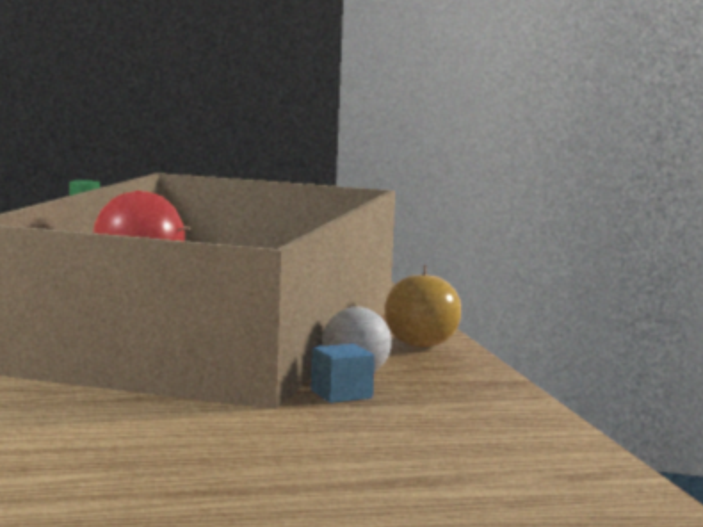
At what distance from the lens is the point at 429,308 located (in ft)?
3.74

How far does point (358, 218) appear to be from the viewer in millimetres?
1168

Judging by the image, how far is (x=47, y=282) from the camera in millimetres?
1000

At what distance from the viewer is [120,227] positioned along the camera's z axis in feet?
3.57

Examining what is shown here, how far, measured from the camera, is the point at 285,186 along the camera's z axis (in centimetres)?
133.2

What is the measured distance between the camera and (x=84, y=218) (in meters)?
1.20

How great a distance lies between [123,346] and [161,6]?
0.77 m

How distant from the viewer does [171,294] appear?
0.97 meters

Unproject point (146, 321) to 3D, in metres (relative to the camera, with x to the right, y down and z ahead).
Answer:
(-0.155, 0.044, 0.984)

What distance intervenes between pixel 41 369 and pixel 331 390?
229 millimetres

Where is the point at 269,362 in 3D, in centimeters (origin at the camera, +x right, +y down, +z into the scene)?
(-6.1, 7.3, 96.4)

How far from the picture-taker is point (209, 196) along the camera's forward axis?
135.5cm

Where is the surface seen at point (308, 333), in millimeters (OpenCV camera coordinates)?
(-34, 56, 1038)

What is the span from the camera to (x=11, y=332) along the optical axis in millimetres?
1015
